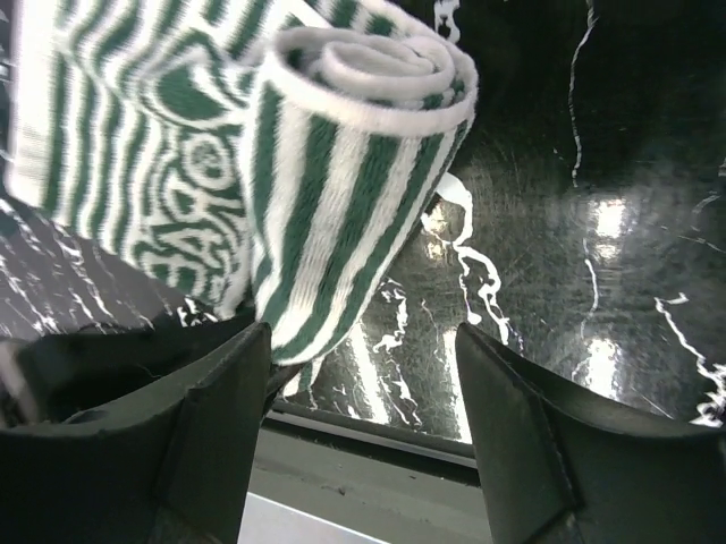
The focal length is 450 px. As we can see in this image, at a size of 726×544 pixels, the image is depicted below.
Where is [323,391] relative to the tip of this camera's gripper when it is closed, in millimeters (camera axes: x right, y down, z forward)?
(-29, 63, 169)

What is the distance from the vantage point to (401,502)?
0.35 metres

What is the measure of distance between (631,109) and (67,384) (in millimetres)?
216

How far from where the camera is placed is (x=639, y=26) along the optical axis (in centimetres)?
13.6

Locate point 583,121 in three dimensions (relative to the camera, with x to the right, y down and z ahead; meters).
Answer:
(0.077, -0.055, 0.156)

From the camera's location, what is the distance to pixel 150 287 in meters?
0.34

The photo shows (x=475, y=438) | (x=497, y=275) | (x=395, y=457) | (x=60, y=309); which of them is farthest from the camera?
(x=60, y=309)

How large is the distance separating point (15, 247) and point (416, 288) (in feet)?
1.29

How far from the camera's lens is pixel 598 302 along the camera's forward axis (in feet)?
0.63

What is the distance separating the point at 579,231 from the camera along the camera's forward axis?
0.18 metres

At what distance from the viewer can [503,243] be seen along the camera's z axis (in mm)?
195

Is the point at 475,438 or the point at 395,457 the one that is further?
the point at 395,457

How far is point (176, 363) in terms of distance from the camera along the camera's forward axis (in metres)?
0.20

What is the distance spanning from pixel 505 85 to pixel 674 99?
0.05 metres

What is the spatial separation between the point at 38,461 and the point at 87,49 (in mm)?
248

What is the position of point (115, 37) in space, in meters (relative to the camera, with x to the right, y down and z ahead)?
(-0.124, -0.117, 0.215)

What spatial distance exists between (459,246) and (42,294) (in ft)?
1.43

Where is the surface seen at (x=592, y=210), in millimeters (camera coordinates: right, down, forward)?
(88, -26, 172)

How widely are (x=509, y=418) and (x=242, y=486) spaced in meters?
0.07

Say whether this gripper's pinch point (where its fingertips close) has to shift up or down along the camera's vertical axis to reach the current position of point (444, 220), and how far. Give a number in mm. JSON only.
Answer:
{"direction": "up", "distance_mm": 45}

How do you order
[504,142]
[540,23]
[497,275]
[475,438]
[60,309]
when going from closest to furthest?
[475,438], [540,23], [504,142], [497,275], [60,309]

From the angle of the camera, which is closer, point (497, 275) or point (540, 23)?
point (540, 23)

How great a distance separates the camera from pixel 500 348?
0.384 ft

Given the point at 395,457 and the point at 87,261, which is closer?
the point at 395,457

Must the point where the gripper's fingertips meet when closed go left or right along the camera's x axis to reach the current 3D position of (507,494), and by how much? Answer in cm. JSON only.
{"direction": "right", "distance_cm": 3.3}

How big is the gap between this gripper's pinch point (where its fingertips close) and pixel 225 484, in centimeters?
6.3

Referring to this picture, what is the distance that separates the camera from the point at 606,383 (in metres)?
0.21
